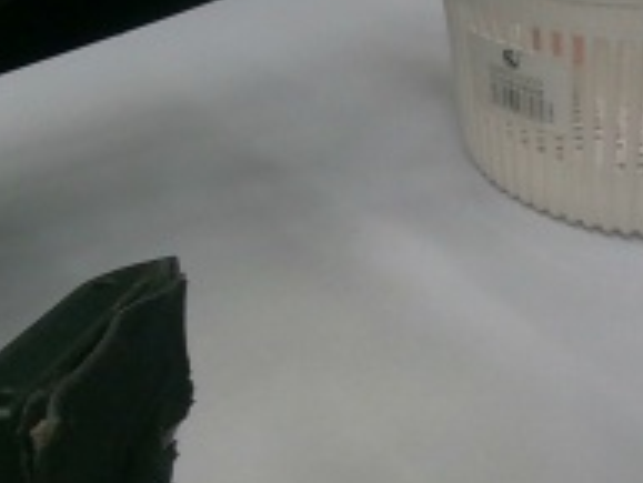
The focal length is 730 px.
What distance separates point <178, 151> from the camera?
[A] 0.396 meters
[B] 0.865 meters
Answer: [A] 0.396 meters
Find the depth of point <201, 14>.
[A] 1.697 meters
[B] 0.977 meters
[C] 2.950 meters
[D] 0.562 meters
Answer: [D] 0.562 meters
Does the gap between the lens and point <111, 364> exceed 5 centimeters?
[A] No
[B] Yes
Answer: [B] Yes
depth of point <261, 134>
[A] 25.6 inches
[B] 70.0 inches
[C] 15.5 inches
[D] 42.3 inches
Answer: [C] 15.5 inches
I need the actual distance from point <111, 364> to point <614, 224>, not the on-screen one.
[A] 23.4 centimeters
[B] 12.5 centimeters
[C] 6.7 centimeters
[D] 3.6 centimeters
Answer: [A] 23.4 centimeters
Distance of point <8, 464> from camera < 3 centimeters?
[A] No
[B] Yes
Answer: [A] No
